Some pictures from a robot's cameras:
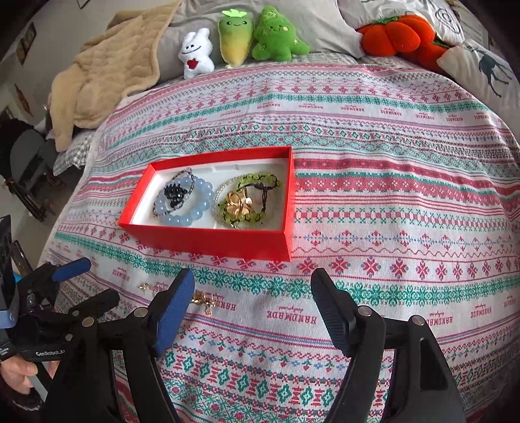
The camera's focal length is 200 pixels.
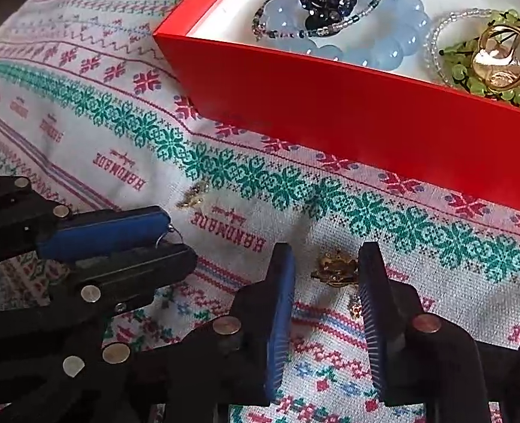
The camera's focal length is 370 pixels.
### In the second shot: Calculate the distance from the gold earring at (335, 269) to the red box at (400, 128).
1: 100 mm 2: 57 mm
2

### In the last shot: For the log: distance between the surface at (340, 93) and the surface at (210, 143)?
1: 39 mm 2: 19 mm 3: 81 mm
3

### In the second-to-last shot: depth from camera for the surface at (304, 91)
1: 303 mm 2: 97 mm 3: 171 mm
1

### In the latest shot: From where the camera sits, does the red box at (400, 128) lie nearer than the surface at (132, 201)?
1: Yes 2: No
1

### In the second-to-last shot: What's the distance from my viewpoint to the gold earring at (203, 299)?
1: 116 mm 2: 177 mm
2

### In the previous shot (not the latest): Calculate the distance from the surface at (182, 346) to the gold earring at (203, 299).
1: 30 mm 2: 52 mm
2

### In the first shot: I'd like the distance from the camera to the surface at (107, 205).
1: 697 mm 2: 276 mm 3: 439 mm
2

